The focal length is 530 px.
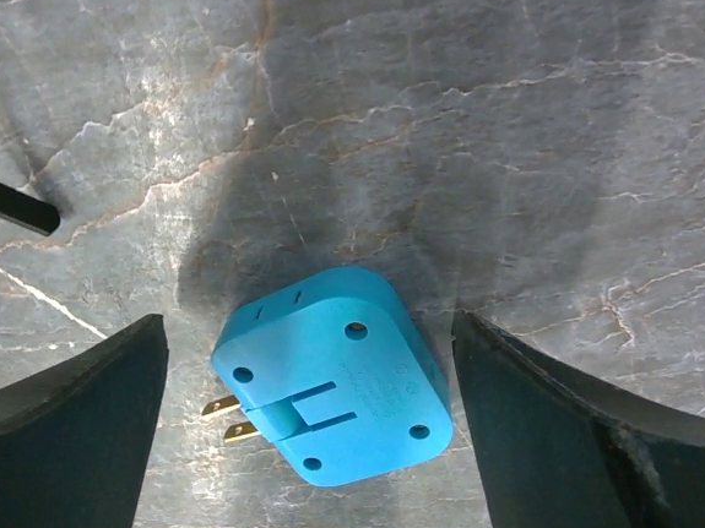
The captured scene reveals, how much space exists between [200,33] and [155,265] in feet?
0.215

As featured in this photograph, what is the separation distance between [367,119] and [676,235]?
84 mm

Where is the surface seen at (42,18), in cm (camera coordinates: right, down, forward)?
(-7.3, -5.7, 11.8)

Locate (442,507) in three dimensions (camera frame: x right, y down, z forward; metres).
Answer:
(0.032, 0.089, 0.196)

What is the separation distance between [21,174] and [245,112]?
6.6 cm

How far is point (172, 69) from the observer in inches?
4.85

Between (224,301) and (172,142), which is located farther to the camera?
(224,301)

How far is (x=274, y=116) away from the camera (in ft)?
0.419

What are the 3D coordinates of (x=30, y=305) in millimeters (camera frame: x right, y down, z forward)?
(-102, 13, 160)

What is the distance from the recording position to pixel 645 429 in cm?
7.3

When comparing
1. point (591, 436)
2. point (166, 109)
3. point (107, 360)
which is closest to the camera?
point (591, 436)

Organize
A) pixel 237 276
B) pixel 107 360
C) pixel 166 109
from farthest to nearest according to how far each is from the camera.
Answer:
pixel 237 276 > pixel 166 109 > pixel 107 360

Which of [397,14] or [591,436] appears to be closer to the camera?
[591,436]

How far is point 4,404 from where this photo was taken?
3.18 inches

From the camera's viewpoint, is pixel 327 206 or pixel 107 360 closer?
pixel 107 360

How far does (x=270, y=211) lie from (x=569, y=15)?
3.23 inches

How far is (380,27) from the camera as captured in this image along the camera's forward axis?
0.384 ft

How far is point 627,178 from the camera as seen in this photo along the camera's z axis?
132 millimetres

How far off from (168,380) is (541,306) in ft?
0.389

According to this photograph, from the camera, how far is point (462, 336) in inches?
5.62

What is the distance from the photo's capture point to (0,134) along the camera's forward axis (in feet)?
0.435

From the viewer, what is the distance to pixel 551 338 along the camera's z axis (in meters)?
0.156

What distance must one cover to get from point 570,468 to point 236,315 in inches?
3.85
